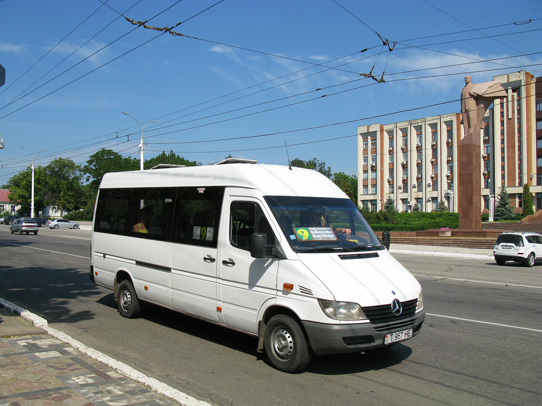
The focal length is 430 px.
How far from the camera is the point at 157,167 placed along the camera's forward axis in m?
8.15

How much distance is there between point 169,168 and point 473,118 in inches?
1190

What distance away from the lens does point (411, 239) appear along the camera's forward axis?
111ft

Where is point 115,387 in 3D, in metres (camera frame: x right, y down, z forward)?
(-1.54, 1.84, 4.28)

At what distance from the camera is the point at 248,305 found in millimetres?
5332

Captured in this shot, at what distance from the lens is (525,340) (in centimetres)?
640

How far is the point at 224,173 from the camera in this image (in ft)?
20.0

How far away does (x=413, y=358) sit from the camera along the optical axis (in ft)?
18.0

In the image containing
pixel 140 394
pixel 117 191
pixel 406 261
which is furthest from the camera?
pixel 406 261

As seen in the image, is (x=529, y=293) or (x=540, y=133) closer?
(x=529, y=293)

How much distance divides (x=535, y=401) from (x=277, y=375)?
258cm

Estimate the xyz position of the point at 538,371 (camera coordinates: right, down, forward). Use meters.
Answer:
(3.15, 1.99, 5.08)

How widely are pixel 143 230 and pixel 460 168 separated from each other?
3139 centimetres

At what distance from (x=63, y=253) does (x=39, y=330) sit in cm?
1519

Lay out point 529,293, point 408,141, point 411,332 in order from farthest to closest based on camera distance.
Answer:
1. point 408,141
2. point 529,293
3. point 411,332

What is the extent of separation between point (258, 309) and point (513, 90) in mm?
64429

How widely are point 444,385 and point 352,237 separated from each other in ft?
6.56

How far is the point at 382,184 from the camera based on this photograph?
243ft

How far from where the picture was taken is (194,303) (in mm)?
6195

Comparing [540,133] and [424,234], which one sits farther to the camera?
[540,133]

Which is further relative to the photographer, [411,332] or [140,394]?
[411,332]

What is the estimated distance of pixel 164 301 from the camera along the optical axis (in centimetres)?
682

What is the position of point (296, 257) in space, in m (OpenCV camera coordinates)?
(0.29, 0.62, 4.88)
